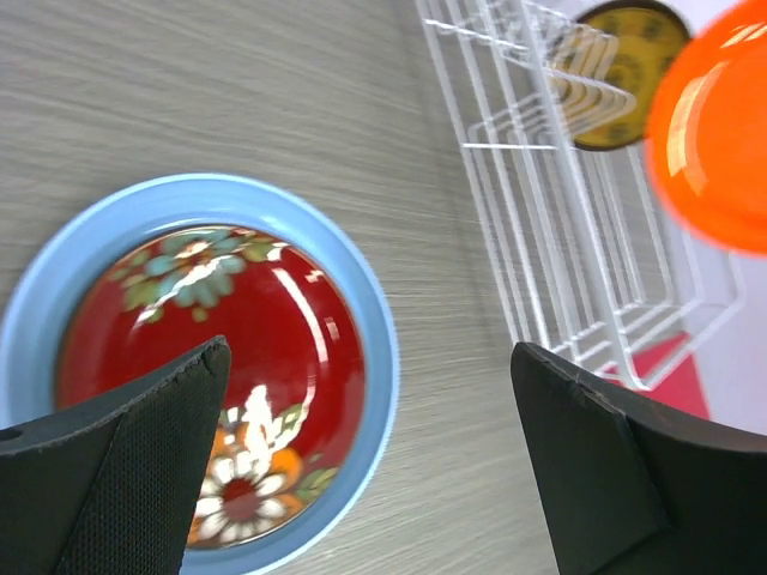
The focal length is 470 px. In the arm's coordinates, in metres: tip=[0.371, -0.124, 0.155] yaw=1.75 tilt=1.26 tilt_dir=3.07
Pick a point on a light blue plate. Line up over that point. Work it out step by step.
Light blue plate: pixel (158, 206)
Going straight down, the gripper lands at: (216, 383)
Offset right in the image: about -0.046 m
Offset up in the image: about 0.081 m
Image right, in the arm's axes = (cos(yaw), sin(yaw)) = (cos(1.75), sin(1.75)) = (-0.178, 0.984)
Image up, in the arm's axes = (-sin(yaw), cos(yaw)) = (-0.984, -0.178)
Move = offset right * image right + offset up * image up = -0.046 * (-0.178, 0.984) + 0.081 * (-0.984, -0.178) = (-0.072, -0.060) m
Goal = tip + move = (0.371, -0.124) + (-0.072, -0.060) = (0.299, -0.184) m
Length of the move = sqrt((-0.072)^2 + (-0.060)^2) = 0.094 m
Lined up before the move (within 0.02 m)? 0.094 >= 0.02, so no
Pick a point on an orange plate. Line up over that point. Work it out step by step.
Orange plate: pixel (707, 126)
Going straight down, the gripper lands at: (216, 383)
Offset right in the image: about 0.206 m
Offset up in the image: about 0.148 m
Image right, in the arm's axes = (cos(yaw), sin(yaw)) = (cos(1.75), sin(1.75)) = (-0.178, 0.984)
Image up, in the arm's axes = (-sin(yaw), cos(yaw)) = (-0.984, -0.178)
Move = offset right * image right + offset up * image up = 0.206 * (-0.178, 0.984) + 0.148 * (-0.984, -0.178) = (-0.182, 0.176) m
Goal = tip + move = (0.371, -0.124) + (-0.182, 0.176) = (0.189, 0.052) m
Length of the move = sqrt((-0.182)^2 + 0.176^2) = 0.253 m
Lined up before the move (within 0.02 m)? 0.253 >= 0.02, so no
